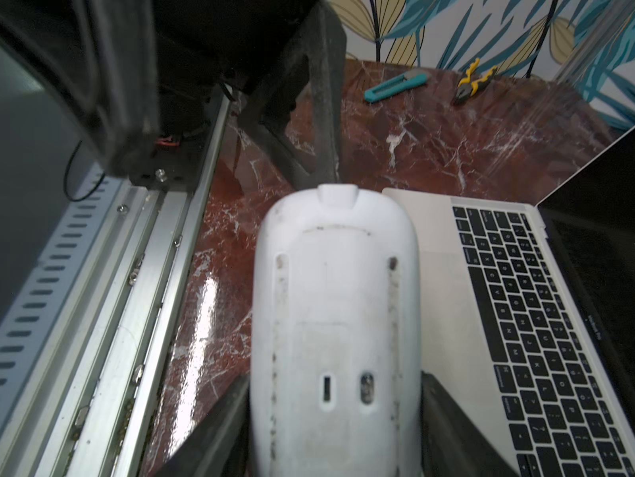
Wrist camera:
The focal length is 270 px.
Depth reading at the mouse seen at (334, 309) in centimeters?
Around 7.4 cm.
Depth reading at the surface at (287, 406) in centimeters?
Around 7.3 cm.
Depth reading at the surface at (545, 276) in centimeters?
Around 28.9 cm.
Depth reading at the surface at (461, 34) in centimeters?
Around 53.8 cm.
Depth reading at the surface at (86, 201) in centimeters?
Around 29.9 cm.
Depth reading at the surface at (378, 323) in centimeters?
Around 7.3 cm.
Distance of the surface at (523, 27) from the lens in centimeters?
Roughly 52.5 cm from the viewpoint.
